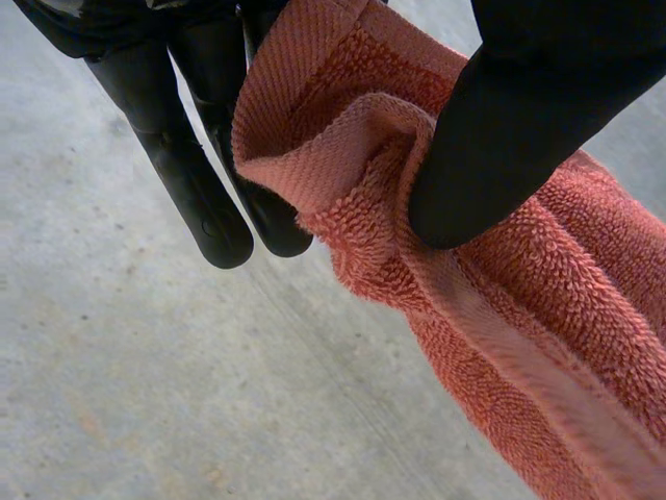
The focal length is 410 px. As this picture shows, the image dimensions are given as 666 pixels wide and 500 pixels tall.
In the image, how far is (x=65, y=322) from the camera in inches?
26.37

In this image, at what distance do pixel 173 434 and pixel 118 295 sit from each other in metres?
0.252

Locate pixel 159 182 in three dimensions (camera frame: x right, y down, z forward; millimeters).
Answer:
(-337, -137, 786)

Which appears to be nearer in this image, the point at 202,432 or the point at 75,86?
the point at 202,432

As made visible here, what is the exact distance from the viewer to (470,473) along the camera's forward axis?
70.2cm

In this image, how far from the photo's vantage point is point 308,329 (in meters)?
0.740

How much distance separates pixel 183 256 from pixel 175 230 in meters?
0.055

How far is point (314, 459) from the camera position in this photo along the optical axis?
26.16 inches

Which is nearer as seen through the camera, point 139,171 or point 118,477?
point 118,477

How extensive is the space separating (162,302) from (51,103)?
477 millimetres

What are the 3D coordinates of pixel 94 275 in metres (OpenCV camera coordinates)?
(-0.416, 0.038, 0.705)

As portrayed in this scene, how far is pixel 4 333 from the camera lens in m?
0.648

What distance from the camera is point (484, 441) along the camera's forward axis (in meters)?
0.726

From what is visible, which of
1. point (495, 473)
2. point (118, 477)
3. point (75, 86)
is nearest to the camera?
point (118, 477)

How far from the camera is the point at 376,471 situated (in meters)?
0.676

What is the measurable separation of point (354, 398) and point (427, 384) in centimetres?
13.9

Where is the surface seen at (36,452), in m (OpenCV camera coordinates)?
(-0.440, 0.295, 0.600)

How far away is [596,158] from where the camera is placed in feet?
3.405

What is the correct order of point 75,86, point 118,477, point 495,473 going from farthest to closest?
point 75,86
point 495,473
point 118,477

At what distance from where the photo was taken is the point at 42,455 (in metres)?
0.600

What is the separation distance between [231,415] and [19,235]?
48.4 cm

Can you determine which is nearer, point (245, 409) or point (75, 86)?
point (245, 409)

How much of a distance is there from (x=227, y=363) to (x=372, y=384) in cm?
25.5
